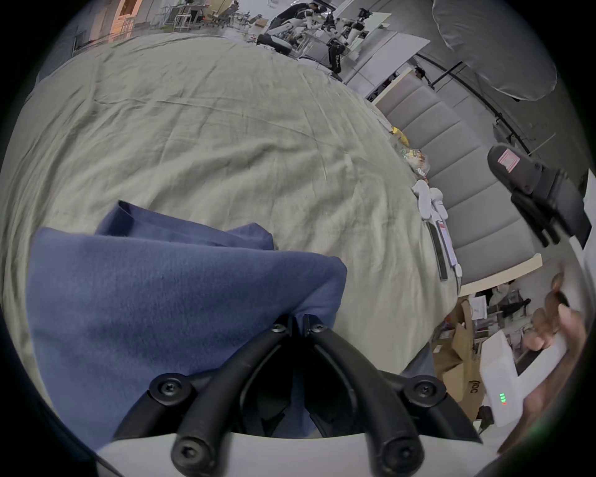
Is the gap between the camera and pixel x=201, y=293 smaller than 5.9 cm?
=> No
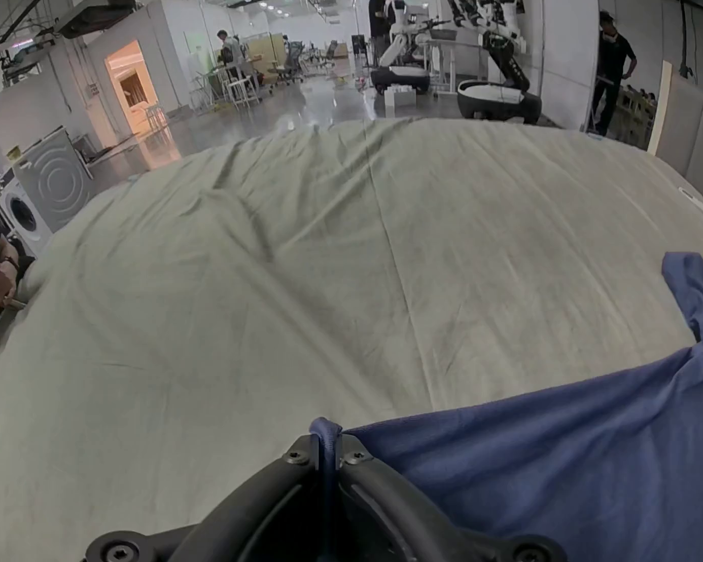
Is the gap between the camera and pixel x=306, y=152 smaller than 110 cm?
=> Yes
